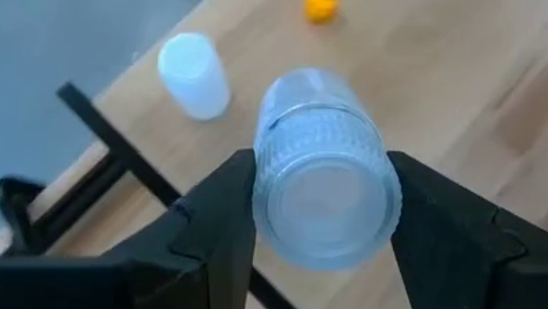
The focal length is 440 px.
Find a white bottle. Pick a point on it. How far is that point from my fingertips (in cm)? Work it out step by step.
Where the fingertips would meet: pixel (329, 173), depth ≈ 11.0 cm
White bottle: pixel (195, 78), depth ≈ 23.3 cm
Forward = object depth - fingertip depth = 23.3 - 11.0 = 12.3 cm
Right of the fingertips ≈ -5.9 cm
Down from the fingertips ≈ -2.9 cm
Total distance = √(forward² + right² + down²) = √(12.3² + (-5.9)² + (-2.9)²) = 13.9 cm
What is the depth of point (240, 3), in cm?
31.9
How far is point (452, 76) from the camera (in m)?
0.296
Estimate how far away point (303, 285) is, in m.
0.251
